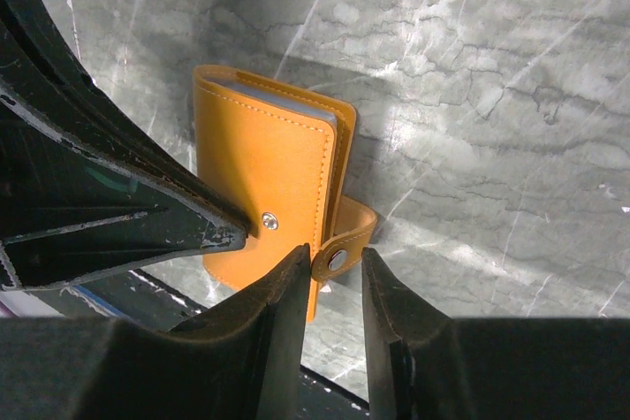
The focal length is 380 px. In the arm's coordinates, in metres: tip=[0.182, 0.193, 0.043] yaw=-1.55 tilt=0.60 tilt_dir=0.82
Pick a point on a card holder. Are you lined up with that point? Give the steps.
Card holder: at (275, 128)
Where the gripper would land if lowered vertically: (339, 247)
Offset right in the picture: about -0.026 m
Offset up in the picture: about 0.046 m
Picture right, in the arm's axes = (cos(yaw), sin(yaw)) = (cos(-1.55), sin(-1.55)) = (0.021, -1.000)
Picture up, in the arm's axes = (-sin(yaw), cos(yaw)) = (1.000, 0.021)
Move = offset right * picture right + offset up * picture up = -0.026 * (0.021, -1.000) + 0.046 * (1.000, 0.021) = (0.045, 0.027) m
New position = tip + move = (0.182, 0.193) + (0.045, 0.027) = (0.227, 0.220) m
Length of the move = sqrt(0.045^2 + 0.027^2) = 0.052 m
Lined up (within 0.02 m)? 0.052 >= 0.02, so no
